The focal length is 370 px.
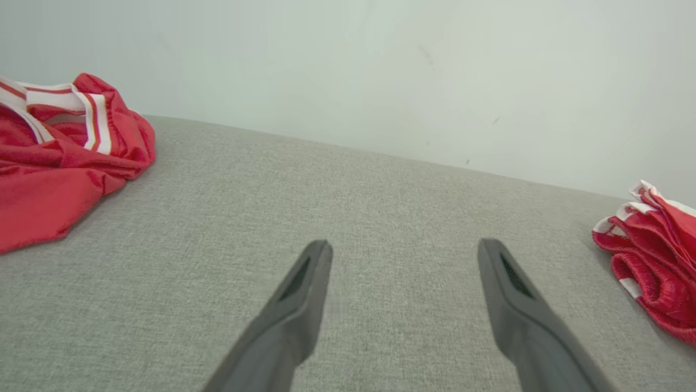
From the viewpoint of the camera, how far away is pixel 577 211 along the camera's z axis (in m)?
0.354

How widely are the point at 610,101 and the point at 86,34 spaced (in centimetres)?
89.0

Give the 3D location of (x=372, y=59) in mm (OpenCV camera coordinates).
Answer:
(39, -223, 598)

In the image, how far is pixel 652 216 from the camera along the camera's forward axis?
23.9cm

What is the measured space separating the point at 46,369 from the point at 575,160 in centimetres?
78.4

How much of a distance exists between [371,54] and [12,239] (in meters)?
0.507

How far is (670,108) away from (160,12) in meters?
0.892

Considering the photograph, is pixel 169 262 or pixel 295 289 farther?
pixel 169 262

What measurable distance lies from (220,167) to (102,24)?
46.0cm

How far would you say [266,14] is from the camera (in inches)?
22.63

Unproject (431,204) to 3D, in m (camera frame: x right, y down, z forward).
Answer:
(0.072, 0.008, 0.312)

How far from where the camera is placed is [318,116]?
2.156ft

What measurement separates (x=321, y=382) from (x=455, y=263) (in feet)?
0.398

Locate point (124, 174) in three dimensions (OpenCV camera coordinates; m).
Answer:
(-0.158, -0.015, 0.279)

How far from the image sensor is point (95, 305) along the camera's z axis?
7.67 inches

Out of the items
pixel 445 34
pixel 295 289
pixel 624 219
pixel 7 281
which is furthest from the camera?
pixel 445 34

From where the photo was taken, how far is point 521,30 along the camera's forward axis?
559mm

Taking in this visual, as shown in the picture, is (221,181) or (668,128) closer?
(221,181)

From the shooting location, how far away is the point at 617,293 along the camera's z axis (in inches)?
9.73

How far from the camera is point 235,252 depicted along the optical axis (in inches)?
9.25

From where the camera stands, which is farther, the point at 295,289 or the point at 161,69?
the point at 161,69

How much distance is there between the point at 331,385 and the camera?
172 mm

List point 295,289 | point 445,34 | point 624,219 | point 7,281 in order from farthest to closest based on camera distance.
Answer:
point 445,34 > point 624,219 > point 7,281 > point 295,289
